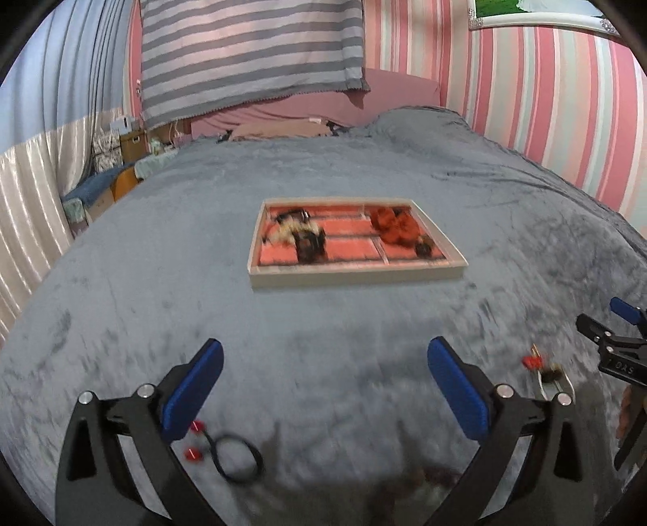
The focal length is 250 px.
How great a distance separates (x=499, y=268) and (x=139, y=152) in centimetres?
241.9

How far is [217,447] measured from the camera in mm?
165

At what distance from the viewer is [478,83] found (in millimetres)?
1128

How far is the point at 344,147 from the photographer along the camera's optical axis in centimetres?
114.3

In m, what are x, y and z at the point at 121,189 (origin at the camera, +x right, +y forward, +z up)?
(-1.527, 1.341, 0.570)

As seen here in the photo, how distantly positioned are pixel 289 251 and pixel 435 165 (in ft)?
2.579

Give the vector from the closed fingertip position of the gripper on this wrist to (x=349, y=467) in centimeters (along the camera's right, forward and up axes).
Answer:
(2.2, 2.8, -13.7)

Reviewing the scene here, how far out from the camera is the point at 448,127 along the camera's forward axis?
128.5cm

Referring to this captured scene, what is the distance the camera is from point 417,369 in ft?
0.791

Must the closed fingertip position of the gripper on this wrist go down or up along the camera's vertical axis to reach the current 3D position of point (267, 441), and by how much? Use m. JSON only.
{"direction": "down", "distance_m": 0.121}

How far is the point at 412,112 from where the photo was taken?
143.0 centimetres

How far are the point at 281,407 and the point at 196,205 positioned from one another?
558mm

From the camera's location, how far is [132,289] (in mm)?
321

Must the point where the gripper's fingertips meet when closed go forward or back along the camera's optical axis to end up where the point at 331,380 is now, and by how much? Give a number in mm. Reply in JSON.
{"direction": "forward", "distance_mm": 101}

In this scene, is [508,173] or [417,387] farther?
[508,173]

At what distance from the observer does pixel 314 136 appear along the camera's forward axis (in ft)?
4.673

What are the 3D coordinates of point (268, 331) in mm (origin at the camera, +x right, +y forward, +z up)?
(-66, 280, -78)

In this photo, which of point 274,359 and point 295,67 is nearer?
point 274,359

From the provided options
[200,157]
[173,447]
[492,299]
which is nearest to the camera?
[173,447]

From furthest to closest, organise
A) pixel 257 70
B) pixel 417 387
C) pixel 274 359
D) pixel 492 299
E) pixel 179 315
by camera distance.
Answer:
pixel 257 70 → pixel 492 299 → pixel 179 315 → pixel 274 359 → pixel 417 387

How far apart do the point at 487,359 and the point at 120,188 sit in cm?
216.1

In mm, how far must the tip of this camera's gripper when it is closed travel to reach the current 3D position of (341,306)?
189

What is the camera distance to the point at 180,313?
0.959 feet

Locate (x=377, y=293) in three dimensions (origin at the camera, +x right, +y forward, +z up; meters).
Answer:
(0.073, 0.338, -0.040)

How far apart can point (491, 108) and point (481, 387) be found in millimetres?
1809

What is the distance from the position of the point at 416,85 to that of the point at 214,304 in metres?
2.153
